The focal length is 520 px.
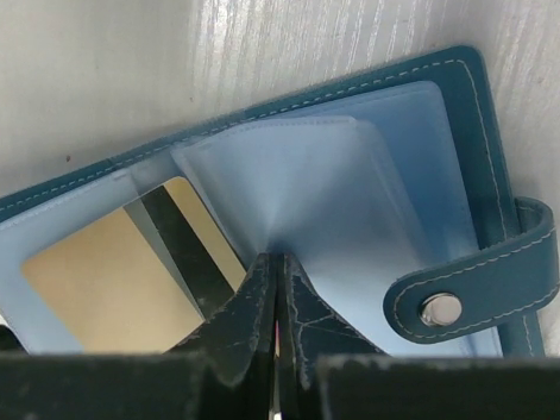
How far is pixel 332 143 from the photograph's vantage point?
0.125 metres

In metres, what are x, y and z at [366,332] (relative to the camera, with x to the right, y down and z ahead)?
(0.024, 0.034, 0.145)

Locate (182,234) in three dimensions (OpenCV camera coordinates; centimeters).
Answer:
(-2.7, 0.7, 14.1)

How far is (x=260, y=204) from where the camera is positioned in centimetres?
13.7

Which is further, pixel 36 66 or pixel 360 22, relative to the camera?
pixel 36 66

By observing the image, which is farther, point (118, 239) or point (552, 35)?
point (118, 239)

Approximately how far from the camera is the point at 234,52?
0.127 m

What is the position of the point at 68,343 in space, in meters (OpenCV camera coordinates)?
(-0.059, 0.037, 0.144)

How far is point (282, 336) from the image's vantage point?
90 mm

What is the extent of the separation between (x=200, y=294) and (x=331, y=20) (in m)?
0.081

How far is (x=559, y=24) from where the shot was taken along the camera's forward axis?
107 millimetres

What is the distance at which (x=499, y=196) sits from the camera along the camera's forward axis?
0.123m

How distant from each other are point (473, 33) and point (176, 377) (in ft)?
0.345

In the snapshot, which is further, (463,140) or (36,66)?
(36,66)

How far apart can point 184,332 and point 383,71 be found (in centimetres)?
9.0

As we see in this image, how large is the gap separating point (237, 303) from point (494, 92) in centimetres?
7.5

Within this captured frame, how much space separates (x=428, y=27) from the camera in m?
0.114

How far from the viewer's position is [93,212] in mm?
137

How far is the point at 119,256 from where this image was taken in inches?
5.51

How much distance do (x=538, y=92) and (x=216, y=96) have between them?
3.04 inches
